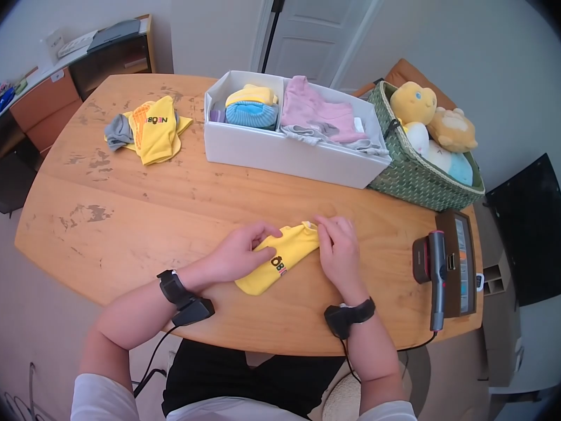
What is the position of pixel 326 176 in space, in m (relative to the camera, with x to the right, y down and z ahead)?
(0.104, -0.076, 0.479)

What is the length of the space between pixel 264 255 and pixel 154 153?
0.32 meters

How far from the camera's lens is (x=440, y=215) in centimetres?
55.0

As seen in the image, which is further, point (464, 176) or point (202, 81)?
point (202, 81)

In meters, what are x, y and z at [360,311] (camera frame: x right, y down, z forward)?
(0.142, 0.177, 0.333)

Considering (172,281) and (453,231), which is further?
(453,231)

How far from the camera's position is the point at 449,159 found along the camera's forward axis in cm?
47.9

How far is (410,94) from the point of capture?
0.44m

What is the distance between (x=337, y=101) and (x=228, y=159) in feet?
1.00

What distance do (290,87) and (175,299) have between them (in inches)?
18.92

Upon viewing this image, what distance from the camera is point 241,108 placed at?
0.34 m

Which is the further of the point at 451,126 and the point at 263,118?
the point at 451,126

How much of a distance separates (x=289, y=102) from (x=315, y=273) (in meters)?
0.34

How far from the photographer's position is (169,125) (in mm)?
415

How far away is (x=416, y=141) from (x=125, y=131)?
72.5 centimetres

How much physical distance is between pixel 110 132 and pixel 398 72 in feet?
5.65

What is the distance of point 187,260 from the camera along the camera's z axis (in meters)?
0.36

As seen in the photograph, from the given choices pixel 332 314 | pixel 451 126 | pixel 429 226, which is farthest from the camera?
pixel 429 226

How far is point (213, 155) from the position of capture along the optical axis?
43.3cm

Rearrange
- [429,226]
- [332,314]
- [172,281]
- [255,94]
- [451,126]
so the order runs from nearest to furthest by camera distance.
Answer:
[172,281], [332,314], [255,94], [451,126], [429,226]

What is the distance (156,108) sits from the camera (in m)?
0.42

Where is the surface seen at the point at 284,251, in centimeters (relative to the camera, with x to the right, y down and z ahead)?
(0.7, 7.3, 38.0)

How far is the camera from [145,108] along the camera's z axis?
42.7 centimetres
